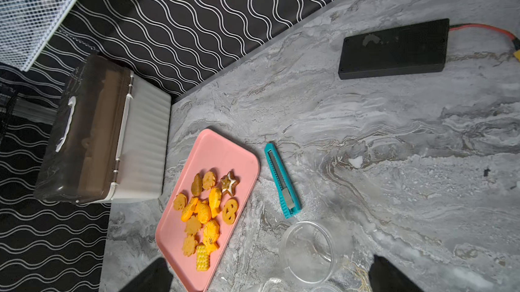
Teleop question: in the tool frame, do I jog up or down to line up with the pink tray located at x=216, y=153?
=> down
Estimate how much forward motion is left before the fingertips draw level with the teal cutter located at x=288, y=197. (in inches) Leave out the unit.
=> 9.1
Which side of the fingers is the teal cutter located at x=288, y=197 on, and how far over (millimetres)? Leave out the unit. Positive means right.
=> 26
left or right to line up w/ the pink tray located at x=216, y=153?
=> left
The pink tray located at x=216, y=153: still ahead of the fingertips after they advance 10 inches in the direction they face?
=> yes
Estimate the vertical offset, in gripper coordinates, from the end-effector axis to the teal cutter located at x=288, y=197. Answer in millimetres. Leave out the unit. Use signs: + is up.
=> -140
